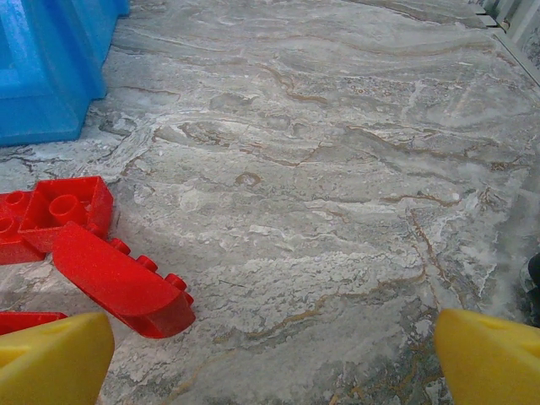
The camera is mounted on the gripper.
Query: Robot hand: nearer to the curved red brick at (122,287) or to the square studded red brick at (67,211)? Reply in plain English.
Result: The nearer one: the curved red brick.
